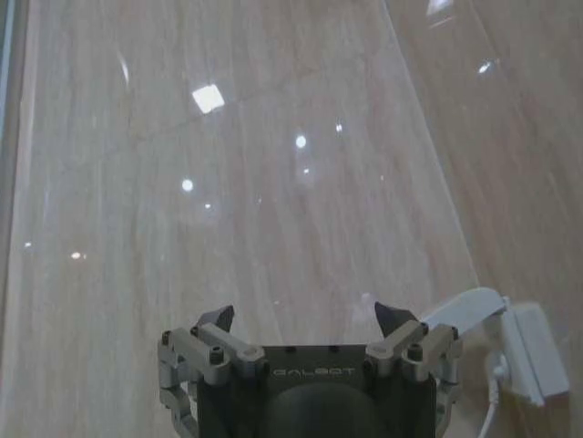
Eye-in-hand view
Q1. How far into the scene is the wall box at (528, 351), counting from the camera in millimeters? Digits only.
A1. 341

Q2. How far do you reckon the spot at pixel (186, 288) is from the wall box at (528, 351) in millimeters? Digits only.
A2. 547

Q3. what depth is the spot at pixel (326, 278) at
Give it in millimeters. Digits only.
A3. 541

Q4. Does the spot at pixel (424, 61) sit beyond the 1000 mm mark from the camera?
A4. no

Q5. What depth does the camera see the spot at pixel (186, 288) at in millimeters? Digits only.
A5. 581

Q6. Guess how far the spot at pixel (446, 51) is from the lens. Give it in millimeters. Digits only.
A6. 471

